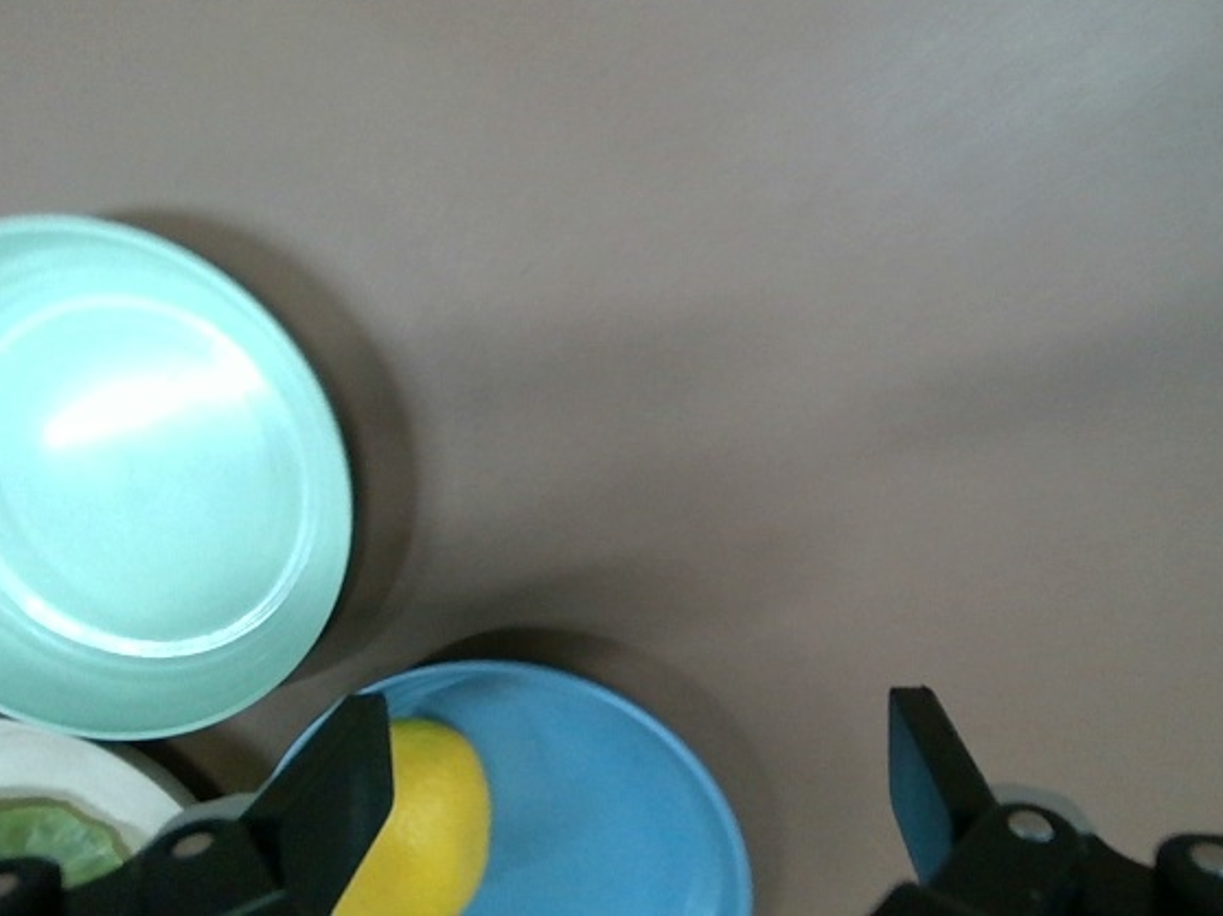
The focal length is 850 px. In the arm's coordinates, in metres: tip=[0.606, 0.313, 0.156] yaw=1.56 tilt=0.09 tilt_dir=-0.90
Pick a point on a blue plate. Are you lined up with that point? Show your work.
Blue plate: at (612, 822)
Going straight down, the gripper lands at: (693, 481)
Offset right in the picture ≈ -0.033 m
Offset up in the picture ≈ -0.136 m
Picture right, in the arm's axes = (cos(yaw), sin(yaw)) = (cos(1.56), sin(1.56)) = (0.011, 1.000)
Picture up, in the arm's axes = (-sin(yaw), cos(yaw)) = (-1.000, 0.011)
Move = offset right × picture right + offset up × picture up = -0.033 × (0.011, 1.000) + (-0.136) × (-1.000, 0.011) = (0.136, -0.034) m
Goal = tip + move = (0.606, 0.313) + (0.136, -0.034) = (0.742, 0.279) m
Length of the move = √(0.136² + (-0.034)²) = 0.140 m
Lined up (within 0.02 m)? 0.140 ≥ 0.02, so no
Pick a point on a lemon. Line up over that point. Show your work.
Lemon: at (421, 866)
Going straight down, the gripper lands at: (693, 481)
Offset right in the picture ≈ -0.092 m
Offset up in the picture ≈ -0.123 m
Picture right, in the arm's axes = (cos(yaw), sin(yaw)) = (cos(1.56), sin(1.56)) = (0.011, 1.000)
Picture up, in the arm's axes = (-sin(yaw), cos(yaw)) = (-1.000, 0.011)
Move = offset right × picture right + offset up × picture up = -0.092 × (0.011, 1.000) + (-0.123) × (-1.000, 0.011) = (0.122, -0.093) m
Goal = tip + move = (0.606, 0.313) + (0.122, -0.093) = (0.728, 0.220) m
Length of the move = √(0.122² + (-0.093)²) = 0.153 m
Lined up already (within 0.02 m)? 0.153 ≥ 0.02, so no
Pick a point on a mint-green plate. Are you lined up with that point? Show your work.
Mint-green plate: at (174, 489)
Going straight down, the gripper lands at: (693, 481)
Offset right in the picture ≈ -0.192 m
Offset up in the picture ≈ 0.000 m
Picture right, in the arm's axes = (cos(yaw), sin(yaw)) = (cos(1.56), sin(1.56)) = (0.011, 1.000)
Picture up, in the arm's axes = (-sin(yaw), cos(yaw)) = (-1.000, 0.011)
Move = offset right × picture right + offset up × picture up = -0.192 × (0.011, 1.000) + 0.000 × (-1.000, 0.011) = (-0.002, -0.192) m
Goal = tip + move = (0.606, 0.313) + (-0.002, -0.192) = (0.604, 0.121) m
Length of the move = √((-0.002)² + (-0.192)²) = 0.192 m
Lined up (within 0.02 m)? 0.192 ≥ 0.02, so no
